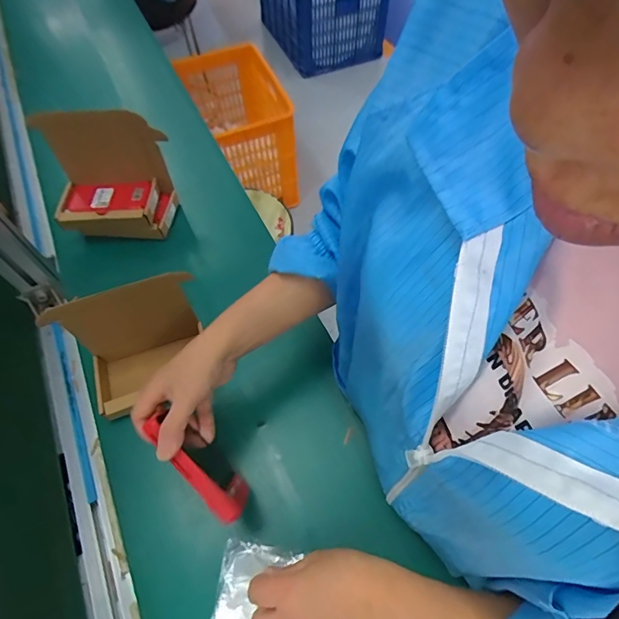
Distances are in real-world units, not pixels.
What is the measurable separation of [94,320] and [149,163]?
31.4 cm

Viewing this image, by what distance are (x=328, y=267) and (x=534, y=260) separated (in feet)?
0.76

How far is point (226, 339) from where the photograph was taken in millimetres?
394

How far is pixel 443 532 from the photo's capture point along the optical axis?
271 millimetres

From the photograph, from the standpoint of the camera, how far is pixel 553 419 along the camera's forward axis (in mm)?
168

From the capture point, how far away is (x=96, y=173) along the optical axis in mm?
663

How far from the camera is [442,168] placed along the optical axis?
0.20m

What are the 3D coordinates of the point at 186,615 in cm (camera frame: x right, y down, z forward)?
(-12.1, 30.0, 41.5)

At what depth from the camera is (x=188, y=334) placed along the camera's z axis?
55.9 centimetres

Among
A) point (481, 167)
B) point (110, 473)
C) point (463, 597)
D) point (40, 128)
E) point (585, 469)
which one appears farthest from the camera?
point (40, 128)

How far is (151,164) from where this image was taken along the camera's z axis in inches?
26.37

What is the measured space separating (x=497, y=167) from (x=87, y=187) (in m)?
0.68

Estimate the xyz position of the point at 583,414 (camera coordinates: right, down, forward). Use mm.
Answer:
(106, 41, 164)

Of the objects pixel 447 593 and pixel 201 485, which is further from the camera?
pixel 201 485

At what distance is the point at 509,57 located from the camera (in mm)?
180

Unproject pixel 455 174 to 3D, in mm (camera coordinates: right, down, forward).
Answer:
(69, -64, 200)

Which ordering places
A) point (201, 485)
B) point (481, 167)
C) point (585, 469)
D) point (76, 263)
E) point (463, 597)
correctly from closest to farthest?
point (585, 469) < point (481, 167) < point (463, 597) < point (201, 485) < point (76, 263)

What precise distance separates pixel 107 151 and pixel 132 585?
56.5 cm

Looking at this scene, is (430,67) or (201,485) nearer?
(430,67)

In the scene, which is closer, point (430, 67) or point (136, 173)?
point (430, 67)

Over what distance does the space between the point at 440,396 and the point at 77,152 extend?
649 mm

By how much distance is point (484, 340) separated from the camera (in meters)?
0.19

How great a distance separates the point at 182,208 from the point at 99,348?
0.979 ft
